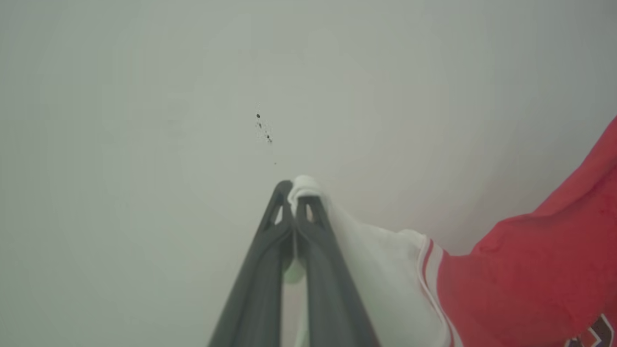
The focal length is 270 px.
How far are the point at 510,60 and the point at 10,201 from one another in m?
0.72

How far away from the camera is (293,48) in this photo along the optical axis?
37.2 cm

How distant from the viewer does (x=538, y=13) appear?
1.339 ft

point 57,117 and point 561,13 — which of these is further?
point 561,13

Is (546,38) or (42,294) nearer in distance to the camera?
(42,294)

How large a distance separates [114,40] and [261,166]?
258 mm

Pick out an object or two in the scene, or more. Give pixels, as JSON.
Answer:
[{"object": "garment", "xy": [561, 243]}, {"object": "white sleeve", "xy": [385, 276]}]

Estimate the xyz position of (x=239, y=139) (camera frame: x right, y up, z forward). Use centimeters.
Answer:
(-9.5, 4.9, 37.5)

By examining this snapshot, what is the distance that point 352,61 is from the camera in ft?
1.27

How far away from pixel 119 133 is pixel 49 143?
0.09 meters

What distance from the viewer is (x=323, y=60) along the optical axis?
38.1 centimetres

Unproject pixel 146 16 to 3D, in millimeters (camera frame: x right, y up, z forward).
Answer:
(-216, 210, 346)

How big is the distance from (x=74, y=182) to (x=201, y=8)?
283 millimetres

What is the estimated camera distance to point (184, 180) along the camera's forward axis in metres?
0.36

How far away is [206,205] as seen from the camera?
14.55 inches

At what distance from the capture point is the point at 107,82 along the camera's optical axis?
13.65 inches

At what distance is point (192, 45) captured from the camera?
1.163 ft
